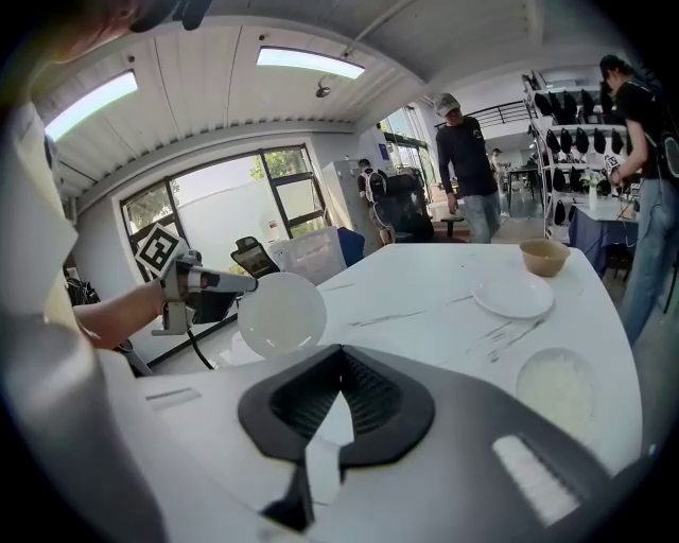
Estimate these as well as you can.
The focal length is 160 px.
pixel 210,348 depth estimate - 183 centimetres
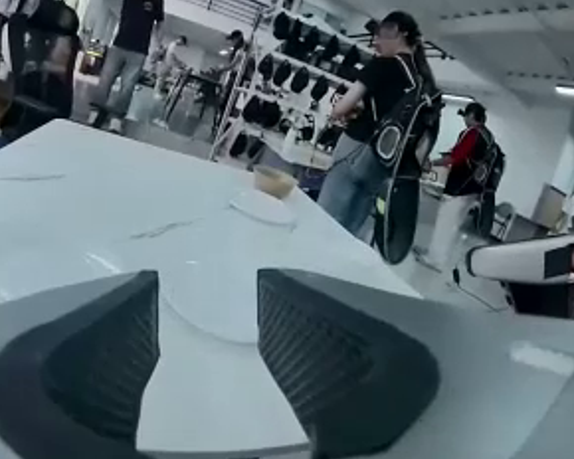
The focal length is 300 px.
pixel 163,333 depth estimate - 25 centimetres
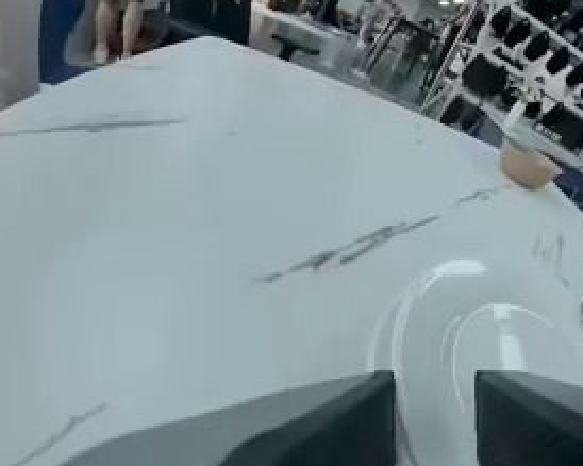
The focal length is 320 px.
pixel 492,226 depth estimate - 27 centimetres
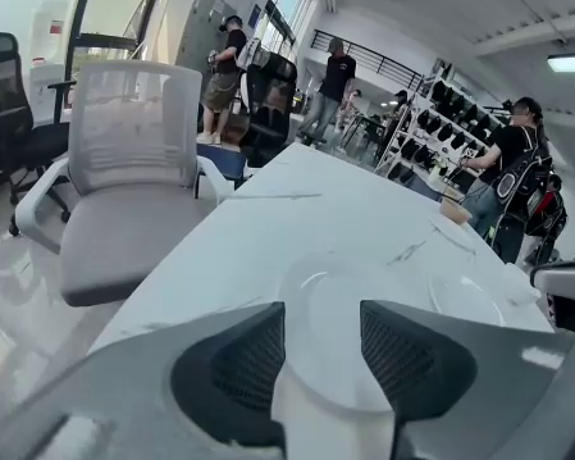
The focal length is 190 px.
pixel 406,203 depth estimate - 47 centimetres
